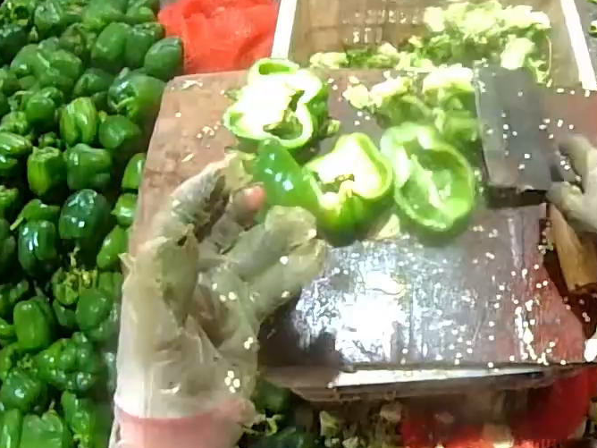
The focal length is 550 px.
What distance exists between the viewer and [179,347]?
0.820ft

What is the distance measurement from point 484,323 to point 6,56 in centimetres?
105.3

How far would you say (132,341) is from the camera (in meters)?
0.251

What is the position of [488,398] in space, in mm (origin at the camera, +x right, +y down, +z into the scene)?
(236, 221, 640)

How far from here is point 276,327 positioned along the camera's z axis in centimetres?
45.2

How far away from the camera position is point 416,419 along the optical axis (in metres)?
0.635

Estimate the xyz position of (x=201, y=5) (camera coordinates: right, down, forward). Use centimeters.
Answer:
(-18.3, -36.7, 87.6)

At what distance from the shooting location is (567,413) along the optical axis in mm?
619

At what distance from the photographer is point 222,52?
2.664ft

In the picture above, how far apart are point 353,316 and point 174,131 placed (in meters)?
0.263

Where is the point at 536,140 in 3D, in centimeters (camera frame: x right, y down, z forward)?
(21.7, -8.4, 47.7)

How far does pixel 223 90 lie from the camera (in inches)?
21.78

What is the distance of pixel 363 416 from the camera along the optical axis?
2.221 feet

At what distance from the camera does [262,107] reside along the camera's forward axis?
0.489m
